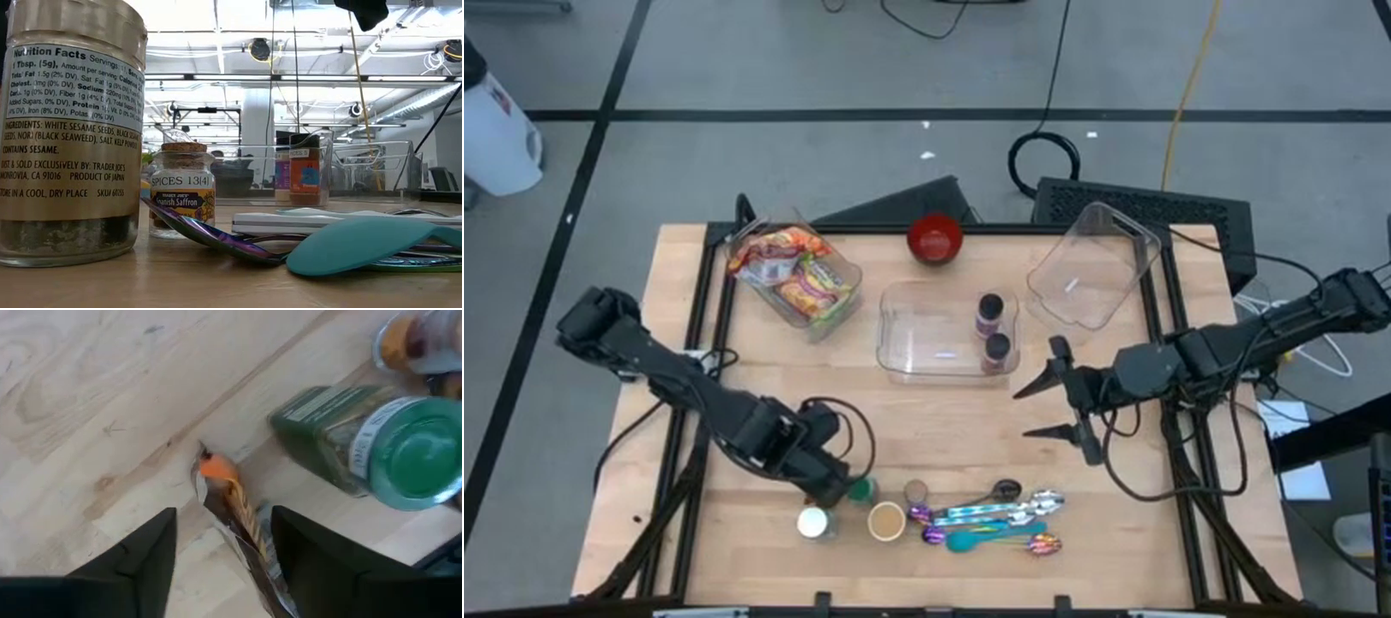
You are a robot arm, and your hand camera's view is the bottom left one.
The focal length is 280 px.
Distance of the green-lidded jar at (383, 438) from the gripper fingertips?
about 66 mm
